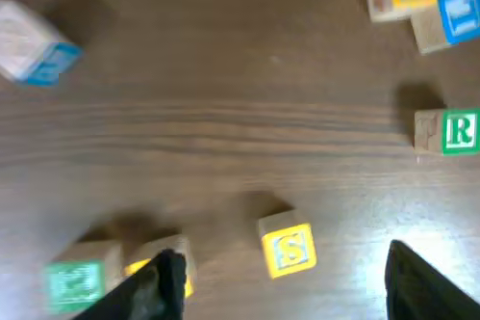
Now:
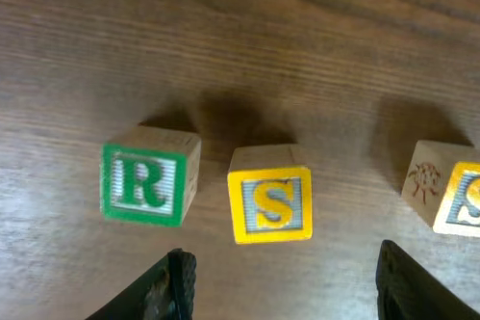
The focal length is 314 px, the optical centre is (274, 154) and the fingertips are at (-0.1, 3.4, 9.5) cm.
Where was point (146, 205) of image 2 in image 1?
[80, 297]
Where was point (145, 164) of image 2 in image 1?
[76, 270]
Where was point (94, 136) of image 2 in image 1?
[40, 259]
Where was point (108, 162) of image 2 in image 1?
[50, 275]
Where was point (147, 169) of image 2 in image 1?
[78, 273]
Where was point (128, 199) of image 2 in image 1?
[67, 296]
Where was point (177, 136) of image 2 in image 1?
[99, 246]
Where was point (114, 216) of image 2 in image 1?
[59, 310]
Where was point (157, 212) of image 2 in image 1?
[87, 300]
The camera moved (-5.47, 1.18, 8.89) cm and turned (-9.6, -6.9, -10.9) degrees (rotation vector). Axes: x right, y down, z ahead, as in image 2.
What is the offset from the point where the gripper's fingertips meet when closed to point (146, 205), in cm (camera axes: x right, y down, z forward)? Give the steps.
In image 1: (80, 297)
Lens distortion: small, but the shift is too small to rely on once the turn is undone
Estimated depth: about 11.7 cm
Right of the camera = (x - centre x) * depth / focal length = (146 - 274) * 11.7 / 314 = -4.8 cm
Down from the camera = (y - centre y) * depth / focal length = (205 - 154) * 11.7 / 314 = 1.9 cm
Offset = (right, down, depth) - fingertips = (-4.8, 1.9, 11.7) - (-0.1, 3.4, 9.5) = (-4.7, -1.5, 2.2) cm
Is that point where the fingertips would close? no
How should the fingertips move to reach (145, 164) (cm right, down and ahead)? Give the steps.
In image 1: (76, 270)
Lens distortion: small, but the shift is too small to rely on once the turn is undone
Estimated depth: about 11.2 cm
Right of the camera = (x - centre x) * depth / focal length = (145 - 274) * 11.2 / 314 = -4.6 cm
Down from the camera = (y - centre y) * depth / focal length = (164 - 154) * 11.2 / 314 = 0.4 cm
Offset = (right, down, depth) - fingertips = (-4.6, 0.4, 11.2) - (-0.1, 3.4, 9.5) = (-4.5, -3.0, 1.7) cm
Is that point where the fingertips would close? no
